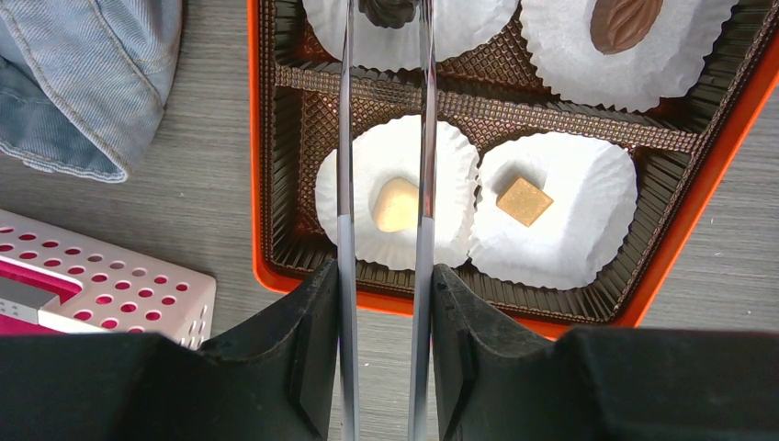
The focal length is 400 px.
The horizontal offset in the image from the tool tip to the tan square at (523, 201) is 75 mm right.
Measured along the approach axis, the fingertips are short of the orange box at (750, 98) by 52 mm.
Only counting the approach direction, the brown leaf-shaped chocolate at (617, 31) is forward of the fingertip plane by 100 mm.
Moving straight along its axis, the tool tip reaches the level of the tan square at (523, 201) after 65 mm.
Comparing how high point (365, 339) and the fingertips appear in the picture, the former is lower.
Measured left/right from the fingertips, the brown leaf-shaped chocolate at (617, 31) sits 107 mm right.
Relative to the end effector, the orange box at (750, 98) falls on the right.
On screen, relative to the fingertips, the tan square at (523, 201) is higher.
